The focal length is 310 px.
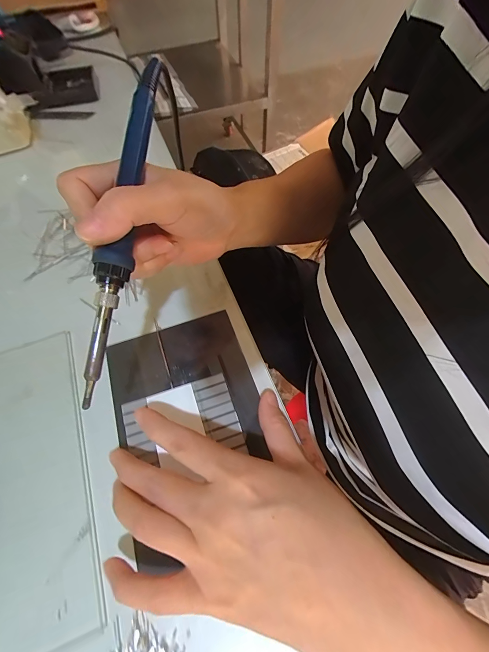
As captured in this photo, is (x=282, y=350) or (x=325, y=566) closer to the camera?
(x=325, y=566)

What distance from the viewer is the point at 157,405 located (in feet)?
0.756

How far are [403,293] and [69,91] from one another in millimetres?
552

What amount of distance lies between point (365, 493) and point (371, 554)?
223 millimetres

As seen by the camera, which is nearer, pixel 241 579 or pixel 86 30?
pixel 241 579

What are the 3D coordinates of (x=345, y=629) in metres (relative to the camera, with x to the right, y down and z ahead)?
(0.042, 0.126, 0.127)

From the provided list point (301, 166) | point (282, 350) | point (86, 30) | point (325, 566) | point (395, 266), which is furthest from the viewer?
point (86, 30)

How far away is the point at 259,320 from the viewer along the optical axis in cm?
39.0

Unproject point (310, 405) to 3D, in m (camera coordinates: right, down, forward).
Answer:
(0.087, 0.104, 0.403)

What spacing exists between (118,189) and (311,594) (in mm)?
215

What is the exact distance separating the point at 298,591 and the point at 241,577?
0.026 meters

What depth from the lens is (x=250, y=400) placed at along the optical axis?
1.185 ft

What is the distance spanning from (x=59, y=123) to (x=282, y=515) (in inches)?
21.66

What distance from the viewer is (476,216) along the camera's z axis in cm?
16.3

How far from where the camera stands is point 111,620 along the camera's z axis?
0.174 metres

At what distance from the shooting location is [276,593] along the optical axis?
0.137 meters

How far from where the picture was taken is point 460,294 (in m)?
0.173

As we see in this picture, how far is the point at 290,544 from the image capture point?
0.460 ft

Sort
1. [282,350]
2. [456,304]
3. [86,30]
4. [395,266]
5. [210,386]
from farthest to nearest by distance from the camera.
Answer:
[86,30]
[282,350]
[210,386]
[395,266]
[456,304]

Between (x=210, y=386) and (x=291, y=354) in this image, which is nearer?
(x=210, y=386)

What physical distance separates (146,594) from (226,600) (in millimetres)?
40

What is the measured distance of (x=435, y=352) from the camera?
18.0 centimetres

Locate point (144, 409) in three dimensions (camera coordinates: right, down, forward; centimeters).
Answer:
(-6.6, 5.5, 20.1)
